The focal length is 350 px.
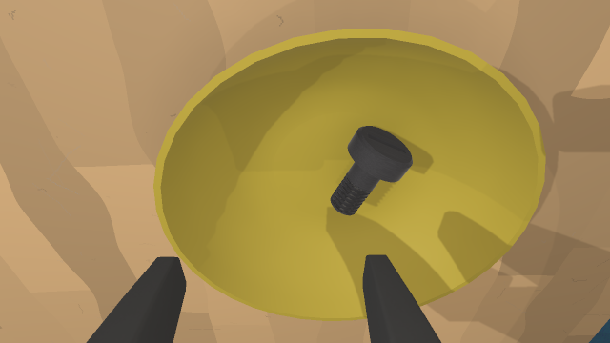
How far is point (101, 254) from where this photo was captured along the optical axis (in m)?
0.243

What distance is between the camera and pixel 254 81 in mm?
142

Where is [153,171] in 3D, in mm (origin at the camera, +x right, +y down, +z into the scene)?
(-85, 0, 200)

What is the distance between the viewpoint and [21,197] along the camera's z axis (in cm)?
21.1

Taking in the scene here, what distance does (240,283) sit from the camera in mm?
205

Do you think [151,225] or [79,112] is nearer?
[79,112]

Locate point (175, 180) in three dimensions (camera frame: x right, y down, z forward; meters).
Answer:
(-0.058, 0.004, 0.160)

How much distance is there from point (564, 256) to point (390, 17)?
0.216m

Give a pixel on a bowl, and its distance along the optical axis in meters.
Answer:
[293,154], 0.189 meters

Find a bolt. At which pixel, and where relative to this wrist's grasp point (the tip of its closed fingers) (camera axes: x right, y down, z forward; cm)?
(376, 161), offset (4.3, -4.0, 2.7)

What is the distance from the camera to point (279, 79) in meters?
0.149

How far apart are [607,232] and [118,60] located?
0.308m

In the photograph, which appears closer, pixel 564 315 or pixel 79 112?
pixel 79 112

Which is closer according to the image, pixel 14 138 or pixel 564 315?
pixel 14 138

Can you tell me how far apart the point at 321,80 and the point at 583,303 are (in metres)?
0.291

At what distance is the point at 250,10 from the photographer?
149mm

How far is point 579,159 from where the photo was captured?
0.198m

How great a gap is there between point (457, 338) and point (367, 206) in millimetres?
193

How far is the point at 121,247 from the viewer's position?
0.238m
